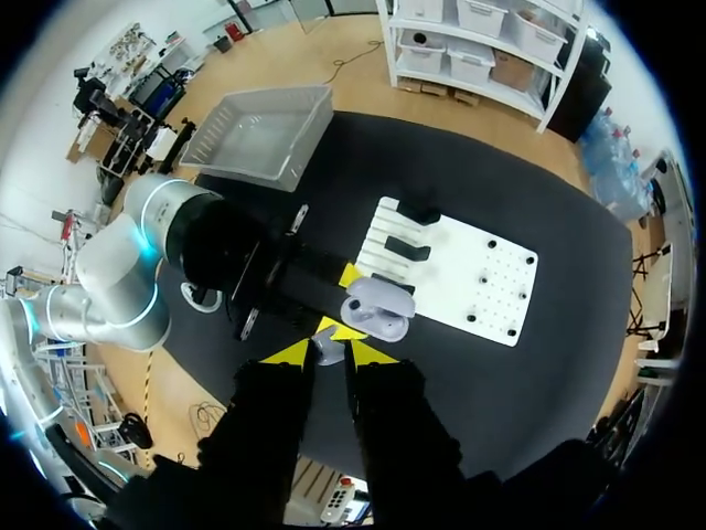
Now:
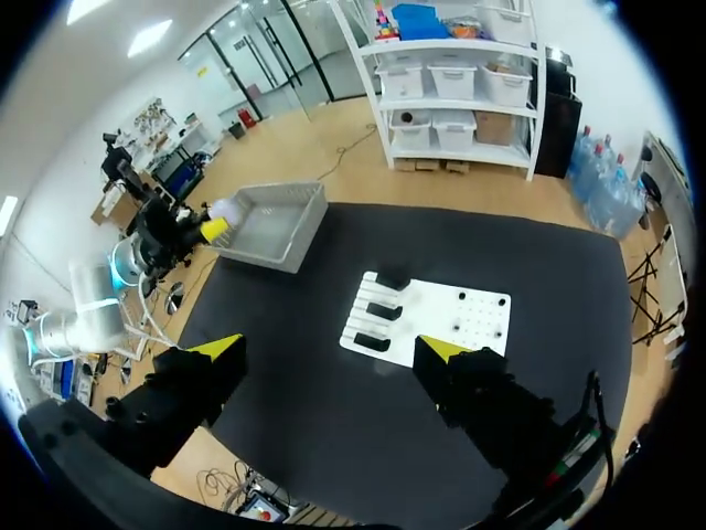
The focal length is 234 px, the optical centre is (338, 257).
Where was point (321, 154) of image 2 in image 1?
[316, 65]
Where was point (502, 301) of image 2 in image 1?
[530, 260]
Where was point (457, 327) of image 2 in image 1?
[484, 279]
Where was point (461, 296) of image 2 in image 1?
[491, 244]
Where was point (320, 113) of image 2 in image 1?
[317, 26]
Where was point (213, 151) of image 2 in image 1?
[196, 67]
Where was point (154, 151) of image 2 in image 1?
[132, 75]
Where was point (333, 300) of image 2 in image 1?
[340, 229]
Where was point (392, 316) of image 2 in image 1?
[414, 256]
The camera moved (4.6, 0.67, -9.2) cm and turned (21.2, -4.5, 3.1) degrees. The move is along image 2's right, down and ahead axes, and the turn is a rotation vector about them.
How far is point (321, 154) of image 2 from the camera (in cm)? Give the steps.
Match in image 1: (316, 65)
Lens distortion: too large to triangulate
Depth: about 228.4 cm
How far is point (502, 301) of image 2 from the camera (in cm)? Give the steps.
Match in image 1: (530, 260)
Lens distortion: too large to triangulate
Depth: about 33.3 cm
